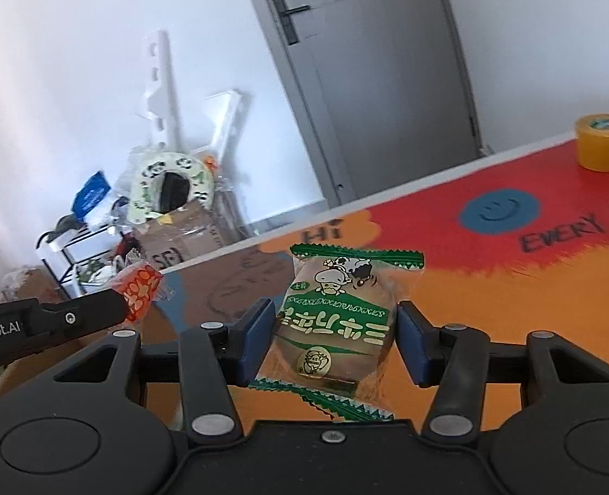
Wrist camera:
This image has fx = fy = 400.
Prompt: depth of the surface at (55, 238)
Response: 1.92 meters

Prompt: From the camera, how far is the surface at (372, 359)?
Response: 0.12 meters

Prompt: How far into the scene is the surface at (261, 192), counting from the camera?
Response: 2.04 meters

